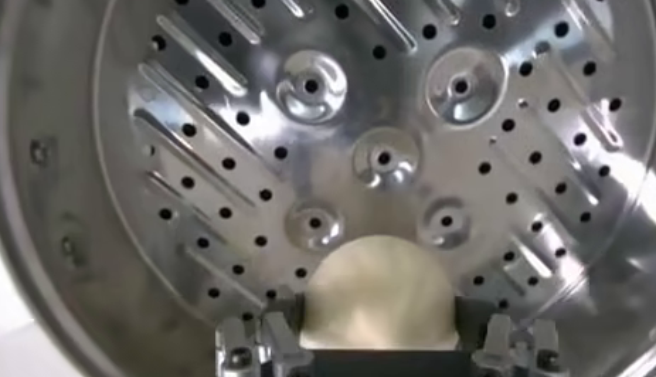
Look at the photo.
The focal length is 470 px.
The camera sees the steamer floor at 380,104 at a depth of 22.9cm.
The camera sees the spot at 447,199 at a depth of 24.8cm.
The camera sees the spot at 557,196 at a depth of 24.5cm.
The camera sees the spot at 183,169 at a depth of 24.5cm.
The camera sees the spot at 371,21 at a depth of 21.4cm.
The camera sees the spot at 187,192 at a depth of 25.0cm.
